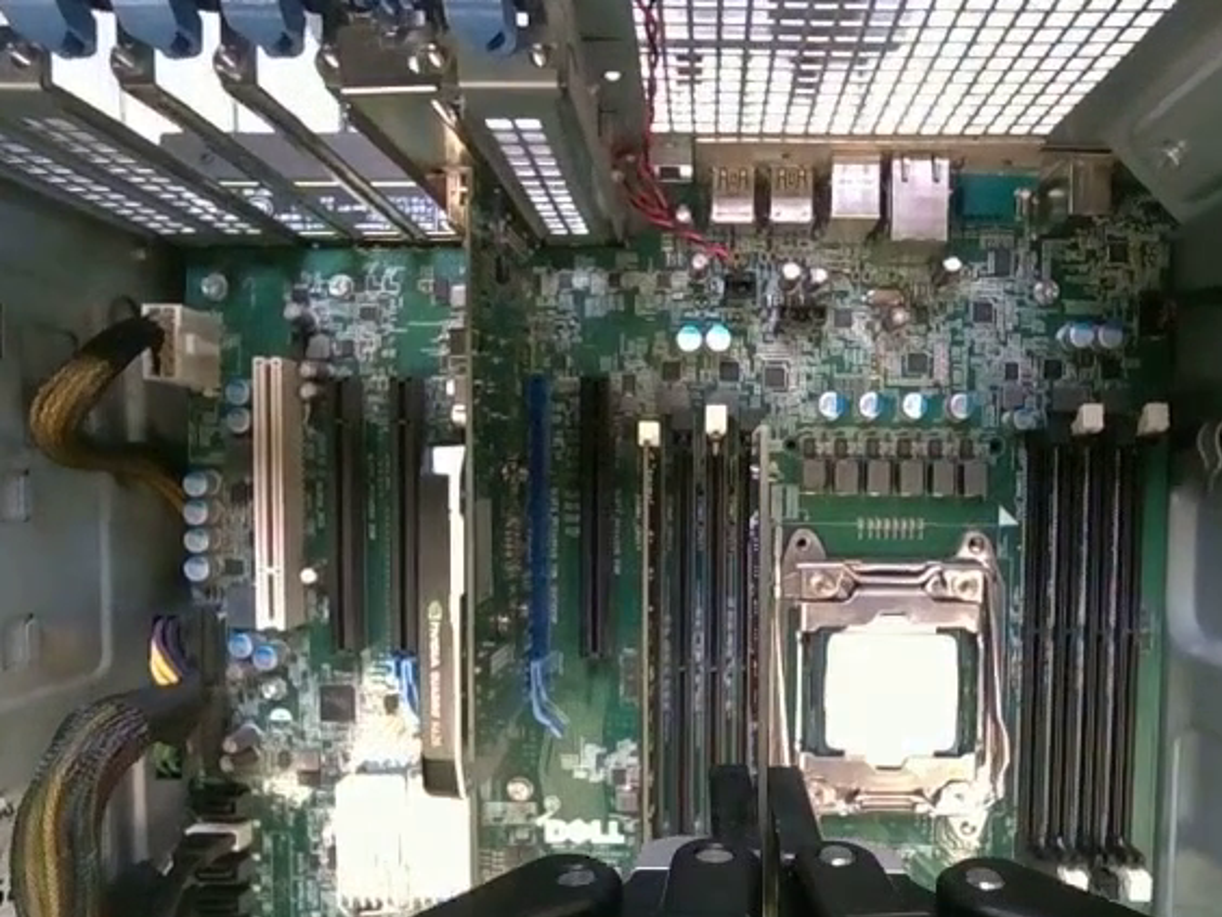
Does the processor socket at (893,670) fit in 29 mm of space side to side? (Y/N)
N
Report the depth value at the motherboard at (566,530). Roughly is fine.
280 mm
